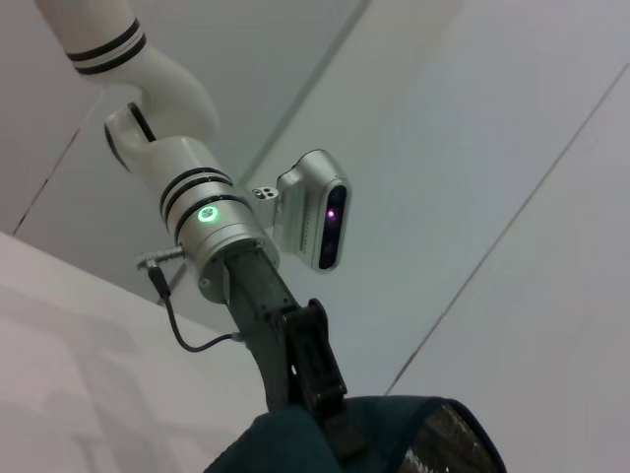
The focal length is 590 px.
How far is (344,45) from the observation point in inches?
50.00

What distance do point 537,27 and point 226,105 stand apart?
788 mm

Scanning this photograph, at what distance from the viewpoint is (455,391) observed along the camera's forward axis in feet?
2.13

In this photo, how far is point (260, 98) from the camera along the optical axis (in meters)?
1.41

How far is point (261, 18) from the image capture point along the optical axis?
1359 millimetres

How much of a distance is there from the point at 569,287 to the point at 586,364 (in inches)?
3.14

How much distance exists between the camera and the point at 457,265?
2.366 feet

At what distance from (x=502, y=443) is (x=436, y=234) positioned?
0.922 ft

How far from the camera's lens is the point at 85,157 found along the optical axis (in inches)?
54.51

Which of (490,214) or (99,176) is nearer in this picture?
(490,214)

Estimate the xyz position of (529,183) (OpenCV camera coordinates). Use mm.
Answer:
(238, -63, 690)

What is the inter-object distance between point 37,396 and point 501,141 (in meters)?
0.59

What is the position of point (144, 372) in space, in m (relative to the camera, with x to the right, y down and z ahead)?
(-0.188, 0.142, 0.634)

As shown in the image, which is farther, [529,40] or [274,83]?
[274,83]

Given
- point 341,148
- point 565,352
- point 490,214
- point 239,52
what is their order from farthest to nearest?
point 239,52 → point 341,148 → point 490,214 → point 565,352

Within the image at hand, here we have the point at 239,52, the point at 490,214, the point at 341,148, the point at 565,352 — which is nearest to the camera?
the point at 565,352

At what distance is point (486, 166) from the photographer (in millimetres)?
757

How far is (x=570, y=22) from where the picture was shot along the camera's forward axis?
0.75 m

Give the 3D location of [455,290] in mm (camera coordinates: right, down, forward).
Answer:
(158, 61, 708)

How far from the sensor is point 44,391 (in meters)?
0.50

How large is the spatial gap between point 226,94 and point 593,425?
110.1 cm

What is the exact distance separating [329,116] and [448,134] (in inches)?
15.19
